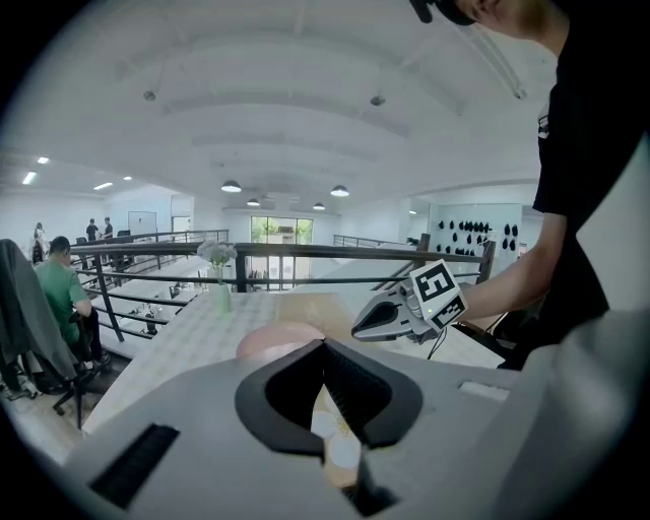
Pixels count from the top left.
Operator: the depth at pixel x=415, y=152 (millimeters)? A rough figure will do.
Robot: 2667 mm
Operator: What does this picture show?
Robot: It shows a wide-angle view from a gripper over a table in a bright, white indoor space, with a person in black standing on the right next to another gripper.
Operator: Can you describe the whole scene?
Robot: A gripper with dark jaws is held over a table with a checkered cloth-like surface, and a vase of white flowers stands near the far edge. A person in a black shirt stands on the right beside a second gripper carrying a black-and-white marker. Behind a dark railing is a large white room with hanging lamps, and a person in a green shirt sits on the left.
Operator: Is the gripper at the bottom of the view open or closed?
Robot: Partly open
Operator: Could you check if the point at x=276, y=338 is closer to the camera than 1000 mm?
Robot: yes
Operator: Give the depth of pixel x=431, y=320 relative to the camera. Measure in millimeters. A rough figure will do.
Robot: 186 mm
